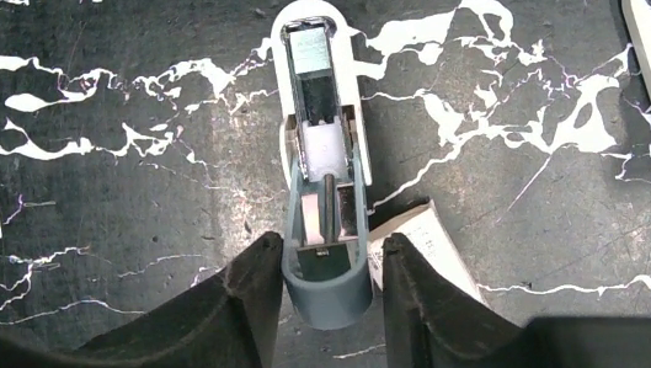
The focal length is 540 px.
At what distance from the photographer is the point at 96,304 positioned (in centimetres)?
21.2

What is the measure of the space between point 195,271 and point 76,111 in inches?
2.92

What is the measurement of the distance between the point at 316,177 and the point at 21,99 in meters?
0.12

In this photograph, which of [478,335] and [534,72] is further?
[534,72]

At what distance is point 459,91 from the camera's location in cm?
18.9

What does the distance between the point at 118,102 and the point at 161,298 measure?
2.98 inches

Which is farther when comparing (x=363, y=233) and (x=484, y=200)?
(x=484, y=200)

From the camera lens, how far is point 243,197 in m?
0.20

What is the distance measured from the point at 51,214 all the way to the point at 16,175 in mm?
20

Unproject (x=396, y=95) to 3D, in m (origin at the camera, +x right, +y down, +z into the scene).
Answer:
(0.026, -0.032, 0.191)

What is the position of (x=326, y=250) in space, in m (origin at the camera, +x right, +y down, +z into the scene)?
(0.001, 0.017, 0.138)

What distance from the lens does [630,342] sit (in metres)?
0.03

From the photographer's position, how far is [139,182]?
0.20 meters

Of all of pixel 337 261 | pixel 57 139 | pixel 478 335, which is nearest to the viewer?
pixel 478 335

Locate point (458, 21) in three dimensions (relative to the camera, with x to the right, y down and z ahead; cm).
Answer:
(4.7, -5.8, 18.6)

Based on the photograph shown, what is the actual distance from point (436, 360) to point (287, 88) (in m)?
0.13

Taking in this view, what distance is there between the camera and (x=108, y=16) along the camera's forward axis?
0.20 m

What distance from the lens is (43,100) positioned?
20.4 cm

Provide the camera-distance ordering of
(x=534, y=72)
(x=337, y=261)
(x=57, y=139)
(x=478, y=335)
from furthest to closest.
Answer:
(x=57, y=139) > (x=534, y=72) > (x=337, y=261) > (x=478, y=335)

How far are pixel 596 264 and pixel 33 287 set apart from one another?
0.21 metres

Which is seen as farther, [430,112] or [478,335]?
[430,112]

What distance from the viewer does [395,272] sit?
0.12 meters

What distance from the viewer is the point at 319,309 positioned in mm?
131
